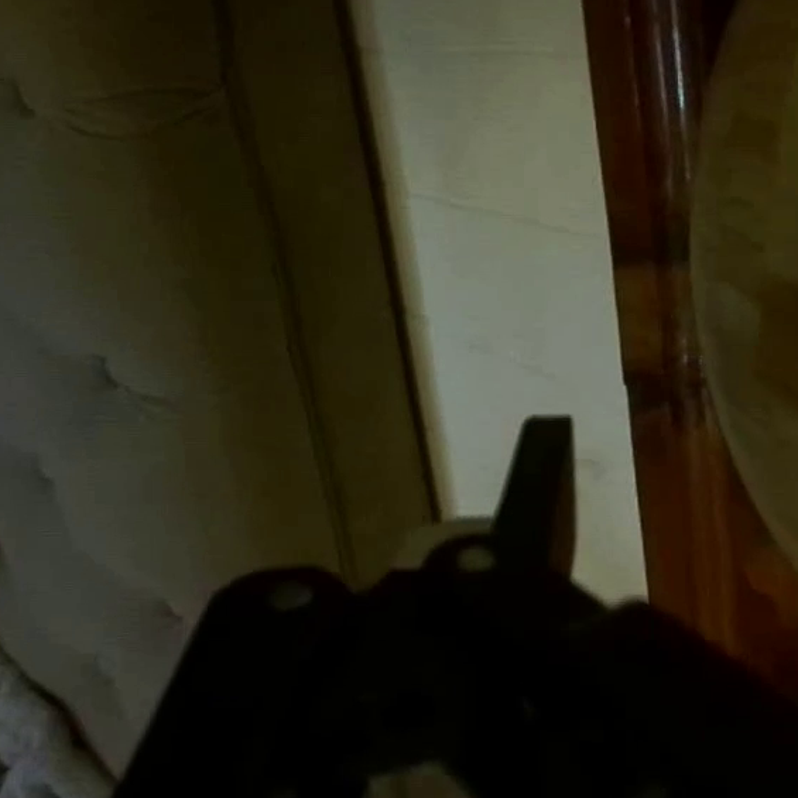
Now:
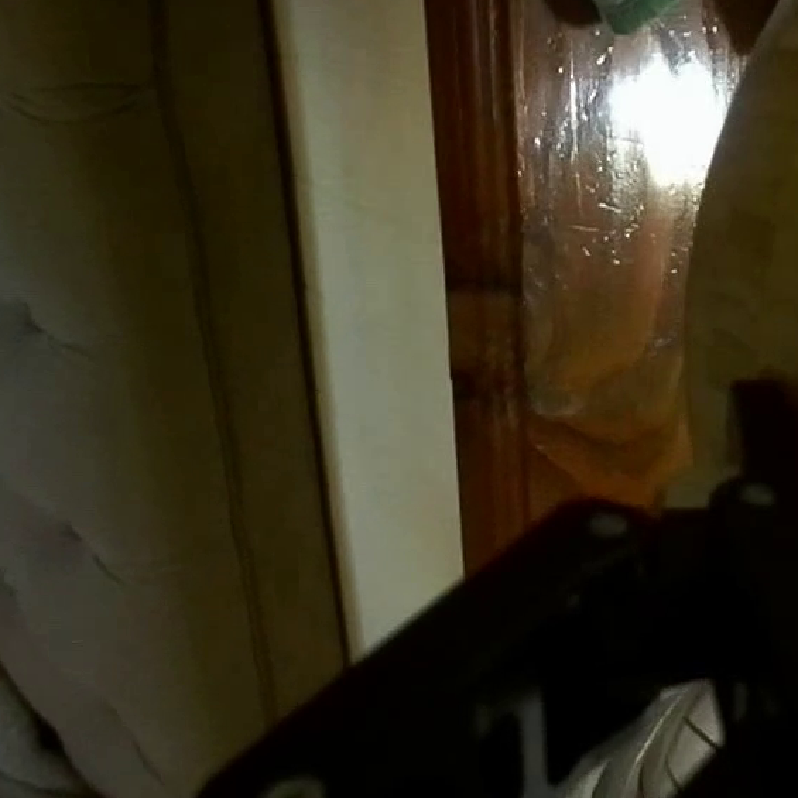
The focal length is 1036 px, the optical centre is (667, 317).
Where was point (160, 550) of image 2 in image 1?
hidden
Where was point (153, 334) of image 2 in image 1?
[243, 376]
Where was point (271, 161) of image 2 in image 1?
[359, 170]
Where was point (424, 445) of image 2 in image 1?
hidden
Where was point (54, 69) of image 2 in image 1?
[111, 78]
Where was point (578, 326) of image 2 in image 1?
hidden
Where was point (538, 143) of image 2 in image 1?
hidden
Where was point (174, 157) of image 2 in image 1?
[251, 171]
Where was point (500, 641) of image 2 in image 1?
on the gripper
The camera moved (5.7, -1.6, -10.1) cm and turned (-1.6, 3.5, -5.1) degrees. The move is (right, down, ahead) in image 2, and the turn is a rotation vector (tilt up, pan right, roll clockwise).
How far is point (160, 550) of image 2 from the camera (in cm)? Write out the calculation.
Match in image 1: hidden, so can't triangulate
Depth: about 71.7 cm
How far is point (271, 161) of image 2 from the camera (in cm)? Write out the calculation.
Match in image 1: (359, 170)
Lens distortion: small
With the camera's turn undone = (359, 170) rotated by (1.6, -3.5, 5.1) degrees = (303, 107)
Parallax in y = 107 - 161 = -54 px
Pixels from centre = 107 - 317 = -210 px
Depth = (focal length * move down - pixels from centre * move ahead) / parallax = (1036 * (-1.6) - (-210) * (-10.1)) / (-54) = (-1657.6 - 2121) / (-54) = -3778.6 / (-54) = 70.0 cm
